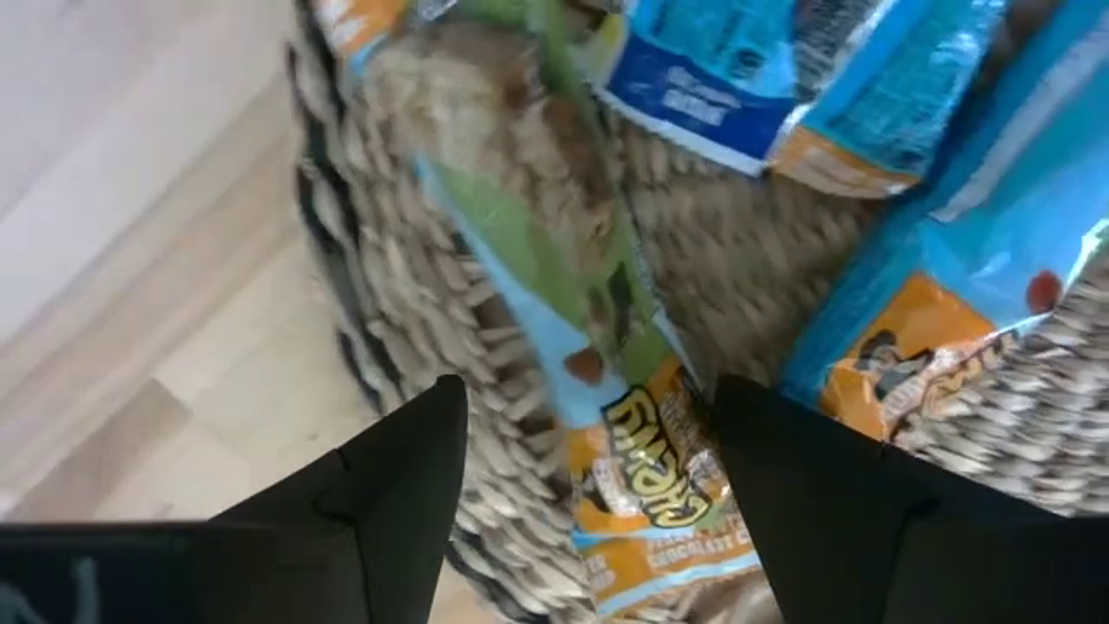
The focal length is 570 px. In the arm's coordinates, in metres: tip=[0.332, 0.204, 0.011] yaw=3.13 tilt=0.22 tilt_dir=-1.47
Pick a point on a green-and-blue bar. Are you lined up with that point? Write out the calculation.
Green-and-blue bar: pixel (628, 416)
Where the gripper would land: (605, 404)
Error right in the image ~ 0.004 m
Error up in the image ~ 0.000 m
Image right, in the arm's axes = (cos(yaw), sin(yaw)) = (cos(3.13), sin(3.13)) = (-1.000, 0.012)
Image up, in the arm's axes = (-sin(yaw), cos(yaw)) = (-0.012, -1.000)
Move = error right * image right + error up * image up = 0.004 * (-1.000, 0.012) + 0.000 * (-0.012, -1.000) = (-0.004, 0.000) m
New position = tip + move = (0.332, 0.204) + (-0.004, 0.000) = (0.328, 0.204) m
Length of the move = sqrt((-0.004)**2 + 0.000**2) = 0.004 m
Lined up (within 0.02 m)? 0.004 < 0.02, so yes
